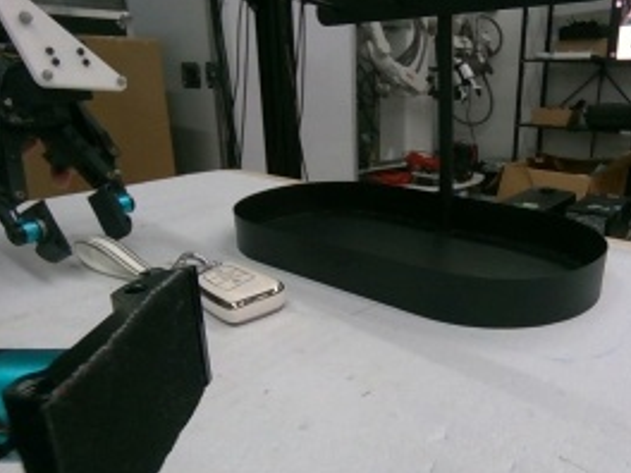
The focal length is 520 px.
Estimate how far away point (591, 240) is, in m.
0.355
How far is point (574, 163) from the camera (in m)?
2.860
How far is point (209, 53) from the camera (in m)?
2.333
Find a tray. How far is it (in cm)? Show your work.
Location: (484, 263)
Edge pixels: (237, 225), (600, 283)
Size in pixels = √((600 - 237)² + (283 - 225)²) = 368 px
Actual size ≈ 25.2 cm
Distance = focal length · actual size / size in pixels = 520 · 25.2 / 368 = 35.6 cm
